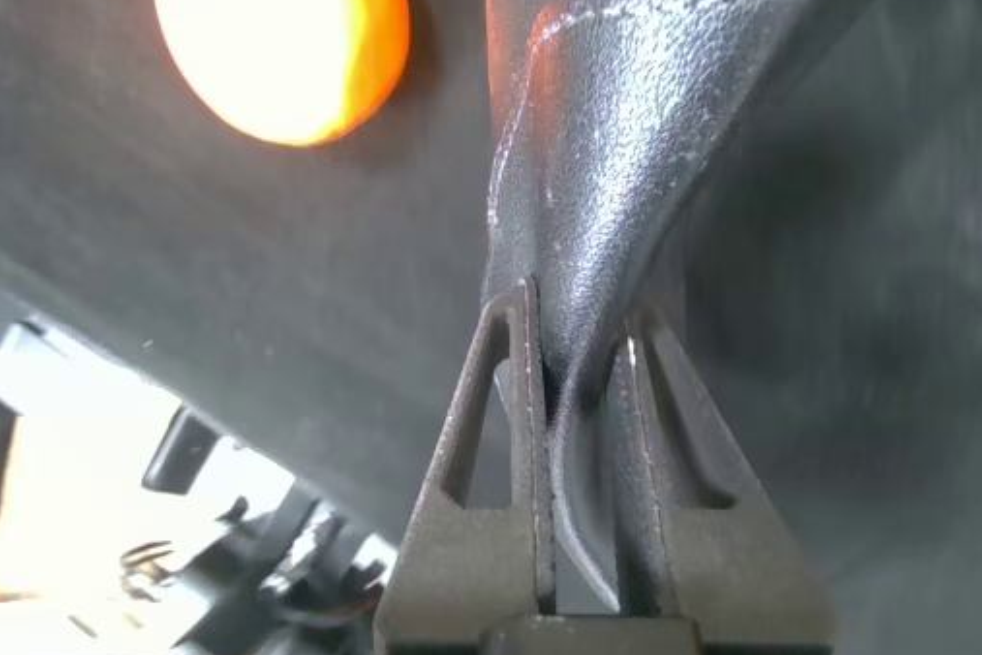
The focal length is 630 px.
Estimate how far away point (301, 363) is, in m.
0.32
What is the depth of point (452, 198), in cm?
24.1
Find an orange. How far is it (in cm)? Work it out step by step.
Location: (283, 53)
Edge pixels: (177, 64), (403, 64)
Size in the image = 403 - 177 = 226 px
Physical size ≈ 7.0 cm
Depth = focal length * physical size / size in the image = 630 * 7.0 / 226 = 19.5 cm
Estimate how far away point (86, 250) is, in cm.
33.6
